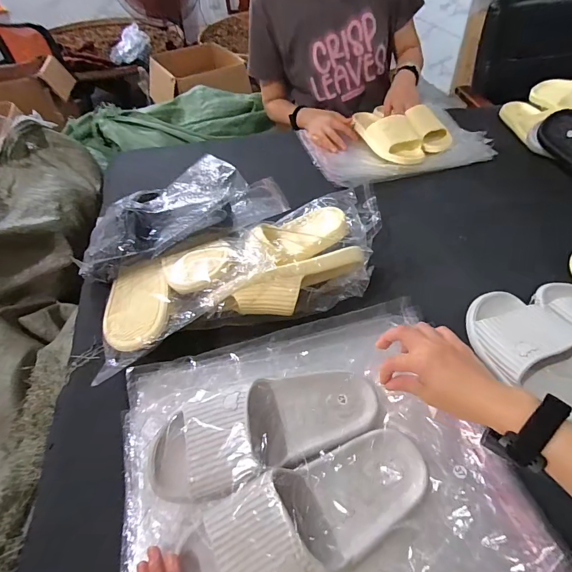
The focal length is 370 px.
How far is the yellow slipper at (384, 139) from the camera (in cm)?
88.8
